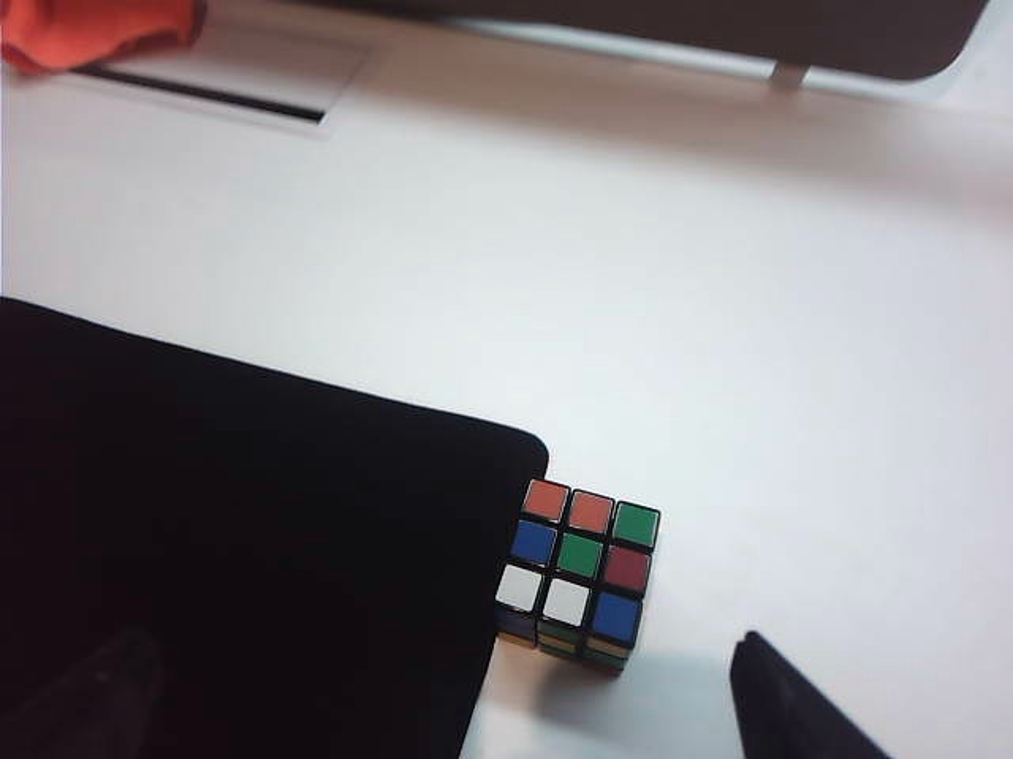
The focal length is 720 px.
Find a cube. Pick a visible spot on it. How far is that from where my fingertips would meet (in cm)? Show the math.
Where the fingertips would meet: at (448, 657), depth ~ 9.6 cm
Cube: at (578, 565), depth ~ 28.5 cm
Forward = object depth - fingertip depth = 28.5 - 9.6 = 18.9 cm
Right of the fingertips ~ 3.4 cm
Down from the fingertips ~ 3.7 cm
Straight-line distance = sqrt(forward**2 + right**2 + down**2) = sqrt(18.9**2 + 3.4**2 + 3.7**2) = 19.6 cm
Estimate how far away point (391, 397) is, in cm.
39.7
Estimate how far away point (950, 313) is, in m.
0.418
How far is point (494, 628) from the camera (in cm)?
32.6
